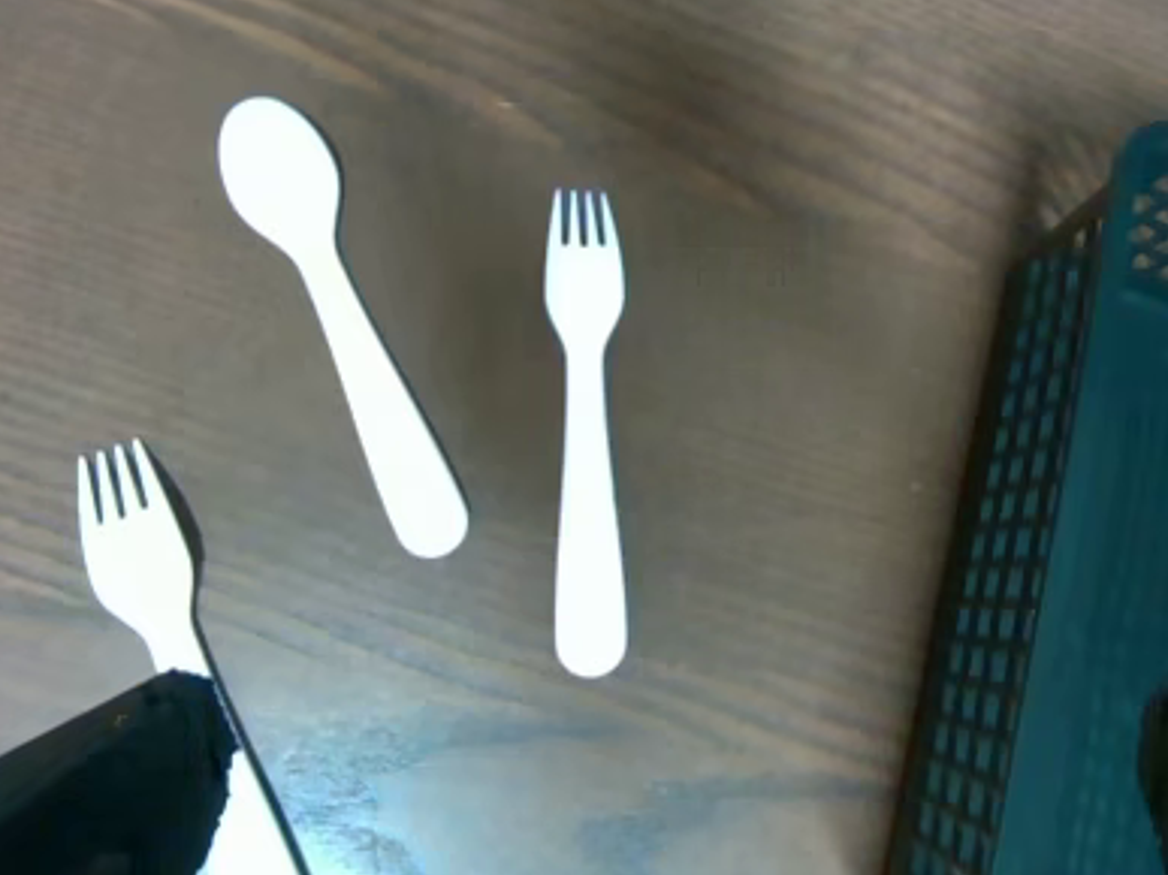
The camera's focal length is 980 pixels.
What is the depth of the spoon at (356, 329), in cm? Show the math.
Real size ~ 16.0 cm
Edge pixels: (243, 100), (461, 541)
Size in the image = sqrt((461 - 243)**2 + (541 - 100)**2) = 492 px
Distance = focal length * real size / size in the image = 980 * 16.0 / 492 = 31.9 cm
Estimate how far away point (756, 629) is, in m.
0.32
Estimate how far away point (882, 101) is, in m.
0.37
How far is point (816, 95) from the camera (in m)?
0.36
